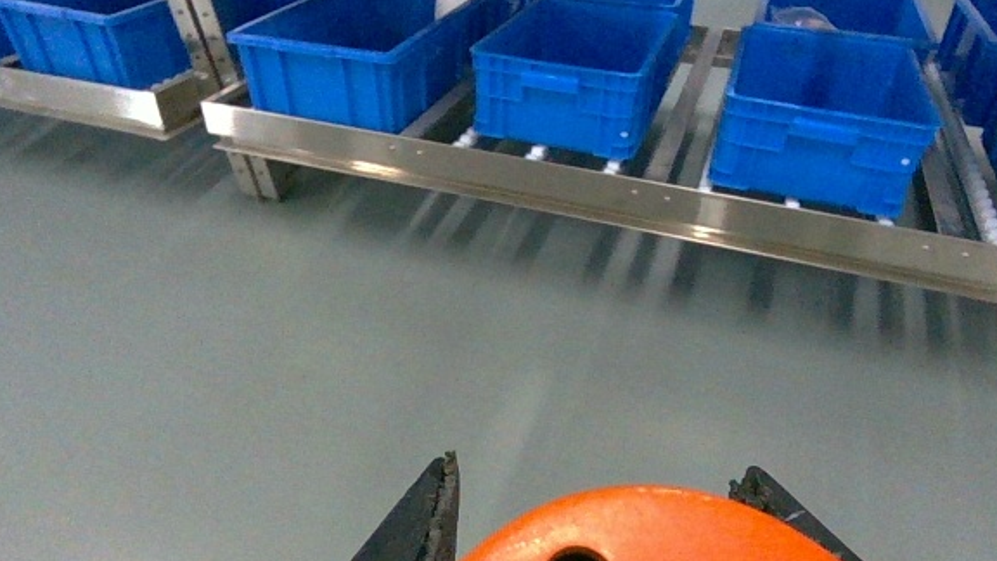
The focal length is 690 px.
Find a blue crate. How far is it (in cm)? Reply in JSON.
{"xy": [829, 123], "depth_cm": 108.2}
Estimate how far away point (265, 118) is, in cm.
139.4
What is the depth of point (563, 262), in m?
1.60
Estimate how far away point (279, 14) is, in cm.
142.1
